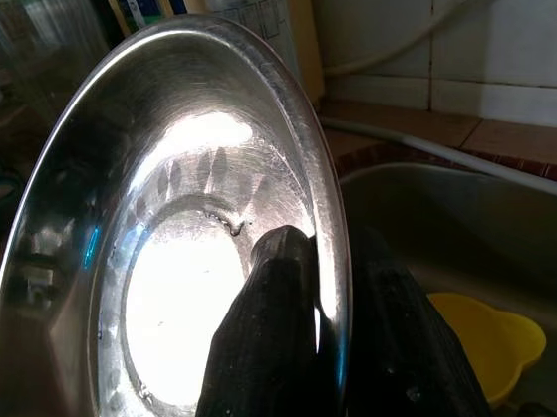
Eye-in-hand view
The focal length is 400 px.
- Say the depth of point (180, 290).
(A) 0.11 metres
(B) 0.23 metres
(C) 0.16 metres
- C
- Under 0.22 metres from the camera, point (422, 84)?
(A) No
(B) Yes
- A
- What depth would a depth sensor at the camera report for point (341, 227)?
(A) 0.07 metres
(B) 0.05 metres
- A
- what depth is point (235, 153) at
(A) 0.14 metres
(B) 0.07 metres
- A
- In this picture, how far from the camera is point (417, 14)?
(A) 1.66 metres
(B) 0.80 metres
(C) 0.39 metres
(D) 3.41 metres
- C
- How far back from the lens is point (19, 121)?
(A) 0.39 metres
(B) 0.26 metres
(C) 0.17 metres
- A
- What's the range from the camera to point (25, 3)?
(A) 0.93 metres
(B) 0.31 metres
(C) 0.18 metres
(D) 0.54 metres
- B
